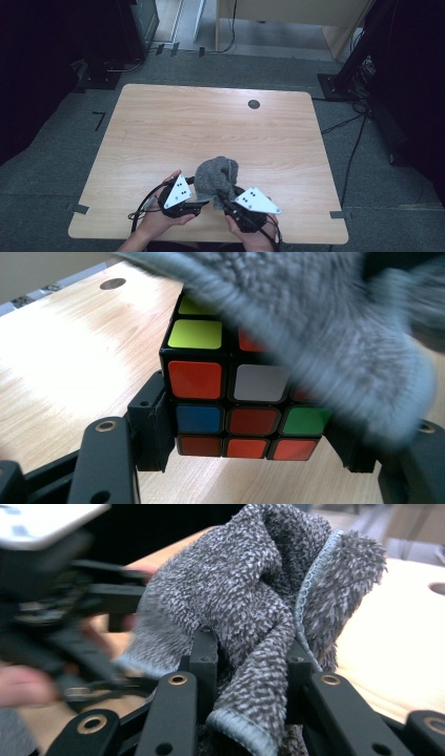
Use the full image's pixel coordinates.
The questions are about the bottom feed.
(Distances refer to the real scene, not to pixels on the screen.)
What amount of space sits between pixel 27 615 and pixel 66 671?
39mm

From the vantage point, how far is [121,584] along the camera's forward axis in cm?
18.2

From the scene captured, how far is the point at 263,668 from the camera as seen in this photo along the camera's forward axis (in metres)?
0.069

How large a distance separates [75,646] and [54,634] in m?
0.015

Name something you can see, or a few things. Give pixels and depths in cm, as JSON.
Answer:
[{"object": "bunched grey cloth", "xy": [263, 609], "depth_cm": 8.3}]

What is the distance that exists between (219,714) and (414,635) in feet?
1.121

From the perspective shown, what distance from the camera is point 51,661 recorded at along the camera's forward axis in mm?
123

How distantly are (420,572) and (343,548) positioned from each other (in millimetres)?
462

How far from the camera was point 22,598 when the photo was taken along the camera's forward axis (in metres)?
0.116

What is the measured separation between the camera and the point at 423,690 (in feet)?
0.774

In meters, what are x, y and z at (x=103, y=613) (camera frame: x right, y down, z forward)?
(-0.090, -0.012, 0.172)

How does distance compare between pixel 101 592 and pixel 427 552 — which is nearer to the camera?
pixel 101 592

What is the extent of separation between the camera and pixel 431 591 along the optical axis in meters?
0.367

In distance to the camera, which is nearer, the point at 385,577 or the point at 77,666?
the point at 77,666

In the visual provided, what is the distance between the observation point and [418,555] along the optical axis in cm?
124.2

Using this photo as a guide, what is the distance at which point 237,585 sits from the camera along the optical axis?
83 mm

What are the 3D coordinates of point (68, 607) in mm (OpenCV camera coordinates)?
(-93, -14, 138)

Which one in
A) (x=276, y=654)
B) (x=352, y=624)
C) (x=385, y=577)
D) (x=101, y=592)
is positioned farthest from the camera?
(x=385, y=577)
